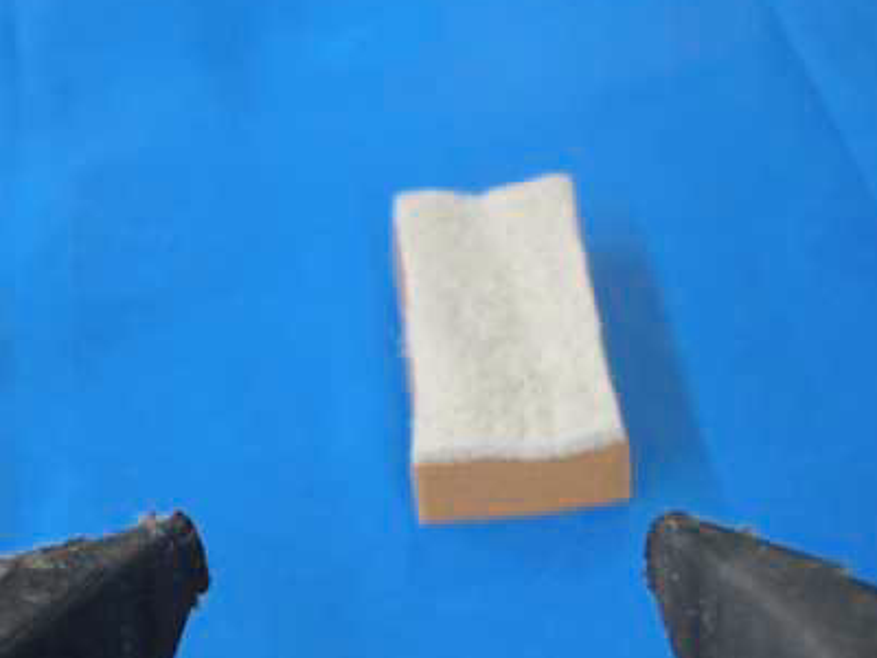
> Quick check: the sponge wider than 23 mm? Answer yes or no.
yes
